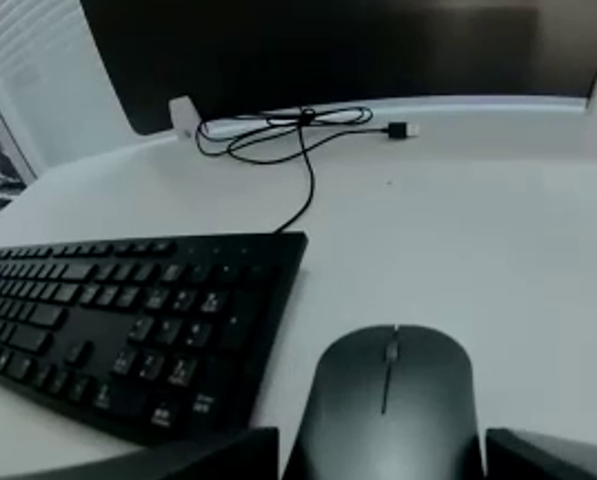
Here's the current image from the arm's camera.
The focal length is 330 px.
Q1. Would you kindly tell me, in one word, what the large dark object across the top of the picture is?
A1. Monitor

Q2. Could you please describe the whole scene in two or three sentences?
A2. A black keyboard and a dark computer mouse sit on a white desk, with the mouse between the gripper's fingers at the bottom. The keyboard's cable is loosely coiled towards the back, ending in a USB plug. Behind it is a large dark screen, with what look like window blinds at the upper left.

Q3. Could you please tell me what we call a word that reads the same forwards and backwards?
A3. A palindrome

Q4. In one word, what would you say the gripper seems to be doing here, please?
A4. Grasping

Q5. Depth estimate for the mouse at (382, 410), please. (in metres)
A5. 0.090

